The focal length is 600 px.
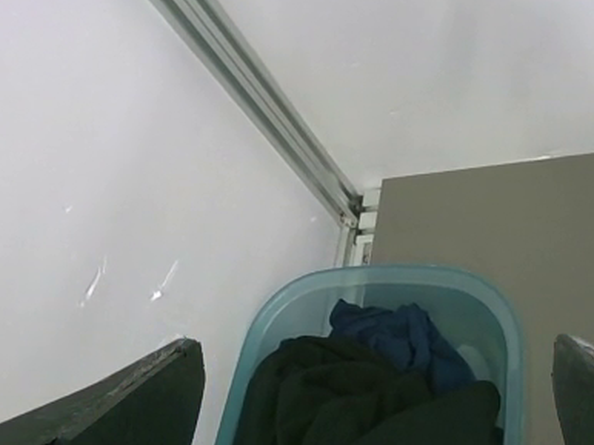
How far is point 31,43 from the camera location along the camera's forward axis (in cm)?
40.0

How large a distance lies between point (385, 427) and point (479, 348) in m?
0.127

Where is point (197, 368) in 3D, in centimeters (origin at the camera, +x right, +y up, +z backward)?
(-2.4, -3.6, -14.7)

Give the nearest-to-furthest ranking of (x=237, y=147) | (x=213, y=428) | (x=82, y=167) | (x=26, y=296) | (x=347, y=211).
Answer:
(x=26, y=296)
(x=82, y=167)
(x=213, y=428)
(x=237, y=147)
(x=347, y=211)

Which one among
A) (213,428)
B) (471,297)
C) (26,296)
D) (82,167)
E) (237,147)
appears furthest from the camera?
(237,147)

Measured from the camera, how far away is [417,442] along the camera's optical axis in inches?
16.11

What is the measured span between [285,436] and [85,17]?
1.065 ft

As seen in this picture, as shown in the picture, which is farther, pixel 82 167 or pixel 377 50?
pixel 377 50

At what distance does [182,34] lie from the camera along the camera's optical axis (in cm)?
51.3

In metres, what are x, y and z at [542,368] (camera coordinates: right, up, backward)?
(0.207, -0.123, -0.479)

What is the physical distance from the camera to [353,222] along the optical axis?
69.8 centimetres

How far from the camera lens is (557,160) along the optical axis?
0.576m

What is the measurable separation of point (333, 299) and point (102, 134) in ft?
0.782

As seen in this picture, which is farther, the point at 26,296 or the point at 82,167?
the point at 82,167

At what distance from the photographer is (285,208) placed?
0.626m

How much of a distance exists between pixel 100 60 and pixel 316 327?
0.281 m

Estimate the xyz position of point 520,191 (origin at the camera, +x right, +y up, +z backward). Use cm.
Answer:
(22.2, 3.1, -57.9)

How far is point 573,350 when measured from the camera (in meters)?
0.124

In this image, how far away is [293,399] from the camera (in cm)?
45.5

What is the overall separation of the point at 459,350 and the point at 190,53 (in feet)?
1.122

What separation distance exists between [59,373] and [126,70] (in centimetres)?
21.9

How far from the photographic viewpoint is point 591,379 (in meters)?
0.112

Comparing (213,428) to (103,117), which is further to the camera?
(213,428)
